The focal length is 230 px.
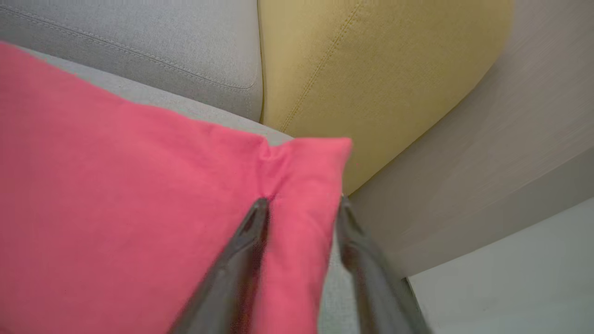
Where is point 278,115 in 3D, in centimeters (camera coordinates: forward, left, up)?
(44.6, 3.8, 13.7)

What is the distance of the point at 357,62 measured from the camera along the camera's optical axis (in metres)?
0.342

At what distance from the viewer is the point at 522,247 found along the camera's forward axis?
1.349 ft

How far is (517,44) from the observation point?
1.250 ft

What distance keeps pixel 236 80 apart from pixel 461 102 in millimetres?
434

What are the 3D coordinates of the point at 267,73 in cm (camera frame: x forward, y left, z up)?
(50.0, 6.7, 24.5)

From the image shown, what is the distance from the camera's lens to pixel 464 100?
0.439 meters

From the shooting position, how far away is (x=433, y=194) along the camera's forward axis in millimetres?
469

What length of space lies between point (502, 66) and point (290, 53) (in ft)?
1.261

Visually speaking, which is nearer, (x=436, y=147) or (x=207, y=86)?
(x=207, y=86)

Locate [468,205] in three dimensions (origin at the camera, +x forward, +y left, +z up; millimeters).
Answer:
(417, -316, -38)

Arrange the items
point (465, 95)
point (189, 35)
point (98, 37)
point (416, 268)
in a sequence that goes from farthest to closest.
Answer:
point (416, 268) > point (465, 95) > point (189, 35) > point (98, 37)

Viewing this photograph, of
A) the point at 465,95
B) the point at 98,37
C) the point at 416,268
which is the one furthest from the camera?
the point at 416,268

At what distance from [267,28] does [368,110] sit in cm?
39.6

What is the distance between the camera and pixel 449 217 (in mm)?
442

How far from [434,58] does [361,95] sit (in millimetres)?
118

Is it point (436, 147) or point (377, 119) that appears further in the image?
point (436, 147)

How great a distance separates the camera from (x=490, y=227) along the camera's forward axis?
42.7cm

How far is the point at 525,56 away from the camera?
1.217 ft

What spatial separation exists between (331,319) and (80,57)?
457mm

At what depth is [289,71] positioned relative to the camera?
1.361ft

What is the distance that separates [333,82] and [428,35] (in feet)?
0.474

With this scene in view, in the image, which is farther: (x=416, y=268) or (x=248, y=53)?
(x=416, y=268)
